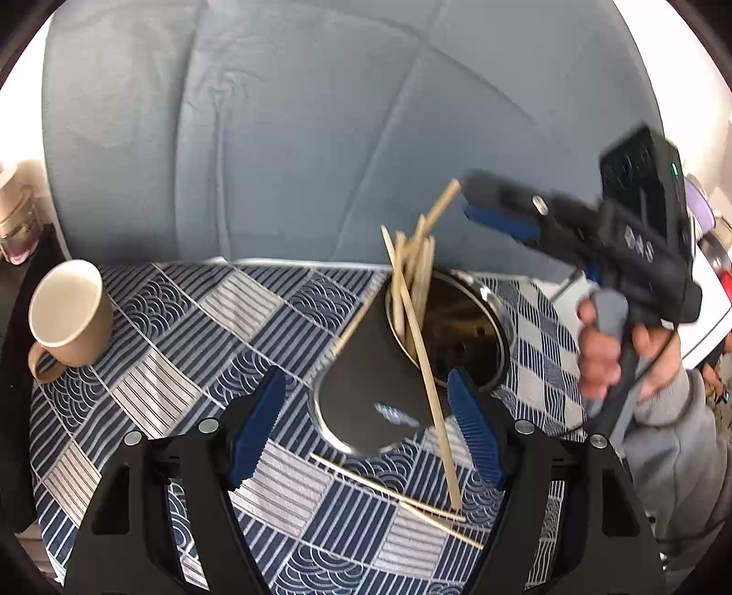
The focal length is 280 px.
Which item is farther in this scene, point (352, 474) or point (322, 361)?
point (322, 361)

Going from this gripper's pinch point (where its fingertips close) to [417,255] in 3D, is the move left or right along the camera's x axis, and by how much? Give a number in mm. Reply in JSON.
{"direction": "right", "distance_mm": 37}

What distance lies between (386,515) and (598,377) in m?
0.225

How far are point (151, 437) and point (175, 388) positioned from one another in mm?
57

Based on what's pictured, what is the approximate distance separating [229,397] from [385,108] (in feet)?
1.050

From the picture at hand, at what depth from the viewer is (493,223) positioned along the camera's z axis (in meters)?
0.188

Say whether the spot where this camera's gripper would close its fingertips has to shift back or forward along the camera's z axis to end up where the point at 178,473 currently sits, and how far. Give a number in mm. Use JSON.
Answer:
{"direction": "back", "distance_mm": 71}

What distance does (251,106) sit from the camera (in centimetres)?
19.3

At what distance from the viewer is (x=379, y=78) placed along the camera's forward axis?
0.202 meters

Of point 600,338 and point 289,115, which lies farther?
point 289,115

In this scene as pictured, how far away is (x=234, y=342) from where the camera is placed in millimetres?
277

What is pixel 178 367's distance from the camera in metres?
0.232

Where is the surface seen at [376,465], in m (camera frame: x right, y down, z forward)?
(0.012, 0.169, 0.250)

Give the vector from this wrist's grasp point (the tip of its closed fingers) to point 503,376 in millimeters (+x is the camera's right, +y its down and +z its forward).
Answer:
(93, 18, 37)

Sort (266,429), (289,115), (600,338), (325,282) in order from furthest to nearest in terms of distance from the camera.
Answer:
(325,282) > (289,115) > (600,338) > (266,429)

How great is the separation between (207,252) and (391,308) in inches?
10.46

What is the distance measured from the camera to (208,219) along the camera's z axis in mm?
274

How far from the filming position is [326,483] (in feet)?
0.726

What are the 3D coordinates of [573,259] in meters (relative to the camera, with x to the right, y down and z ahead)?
(0.161, -0.030, 0.172)

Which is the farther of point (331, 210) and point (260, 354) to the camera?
point (331, 210)

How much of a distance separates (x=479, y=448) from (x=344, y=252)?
0.339 meters

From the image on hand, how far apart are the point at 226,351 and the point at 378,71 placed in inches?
12.42

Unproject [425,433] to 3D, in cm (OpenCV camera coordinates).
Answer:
(7.0, 15.6, 29.4)

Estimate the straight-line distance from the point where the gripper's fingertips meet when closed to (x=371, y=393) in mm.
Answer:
56

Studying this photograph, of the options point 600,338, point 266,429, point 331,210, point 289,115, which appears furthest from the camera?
point 331,210

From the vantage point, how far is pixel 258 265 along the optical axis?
0.354 meters

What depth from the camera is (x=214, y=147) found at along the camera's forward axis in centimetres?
21.3
